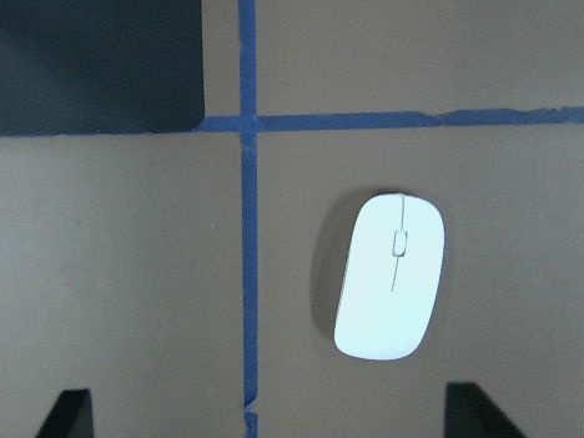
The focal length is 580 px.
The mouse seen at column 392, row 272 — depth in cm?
35.2 cm
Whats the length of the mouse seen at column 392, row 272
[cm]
11.0 cm
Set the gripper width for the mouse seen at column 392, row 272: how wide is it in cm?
5.6 cm
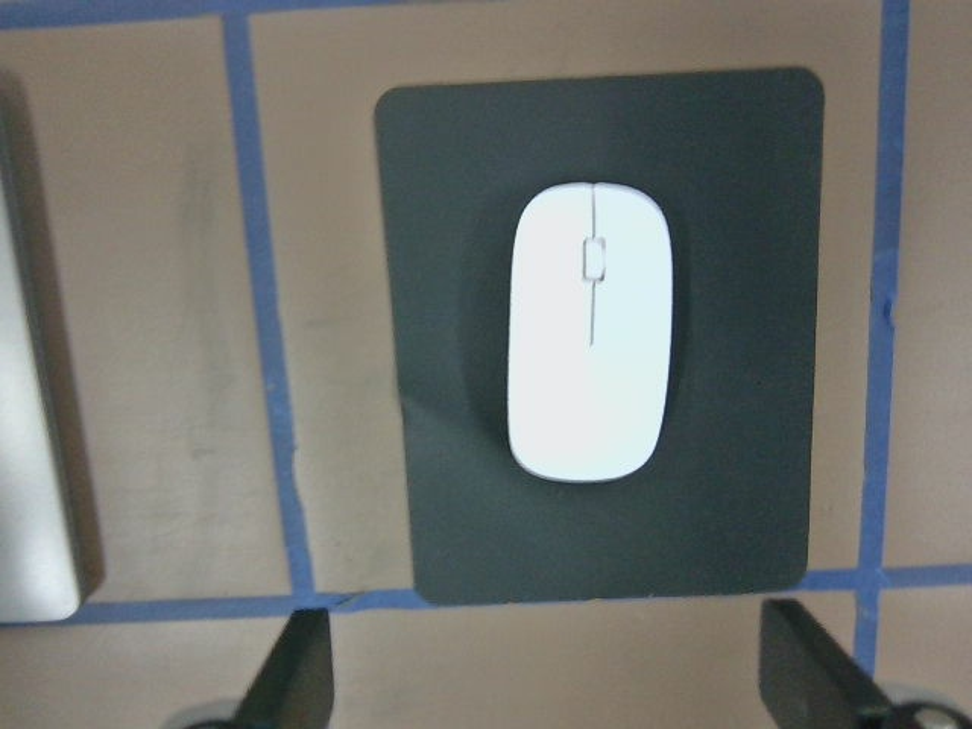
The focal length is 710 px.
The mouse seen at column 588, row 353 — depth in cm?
25.2 cm
